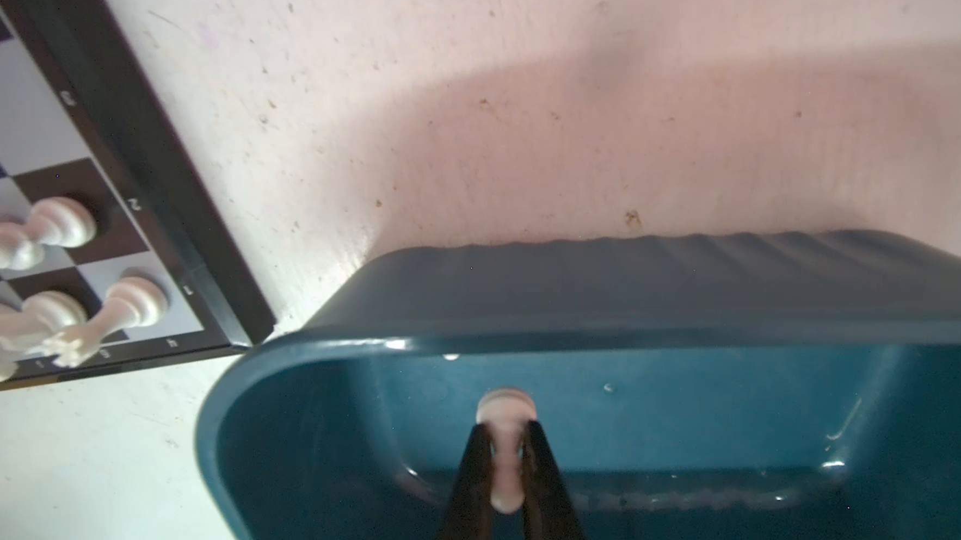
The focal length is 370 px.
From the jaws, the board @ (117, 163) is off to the left as seen in the photo.
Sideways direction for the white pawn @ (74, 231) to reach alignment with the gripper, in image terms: right.
